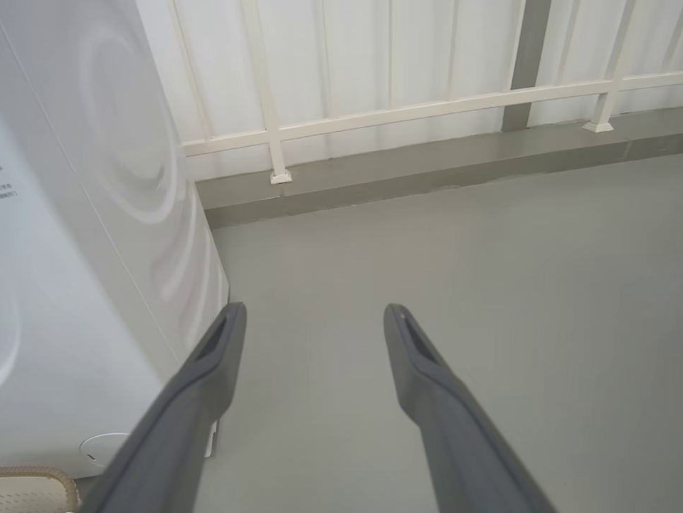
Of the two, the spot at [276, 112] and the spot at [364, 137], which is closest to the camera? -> In the depth comparison of the spot at [276, 112] and the spot at [364, 137], the closer one is the spot at [276, 112].
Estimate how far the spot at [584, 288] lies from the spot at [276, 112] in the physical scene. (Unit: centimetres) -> As the crow flies, the spot at [276, 112] to the spot at [584, 288] is 82.6cm.
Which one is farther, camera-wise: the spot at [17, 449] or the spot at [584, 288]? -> Out of the spot at [17, 449] and the spot at [584, 288], the one further from the camera is the spot at [584, 288].
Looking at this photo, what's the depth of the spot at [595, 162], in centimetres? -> The range from the camera to the spot at [595, 162] is 113.3cm.
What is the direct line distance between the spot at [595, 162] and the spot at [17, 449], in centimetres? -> The spot at [595, 162] and the spot at [17, 449] are 149.1cm apart.
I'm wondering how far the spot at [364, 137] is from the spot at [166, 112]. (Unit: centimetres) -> Between the spot at [166, 112] and the spot at [364, 137], the distance is 75.1cm.
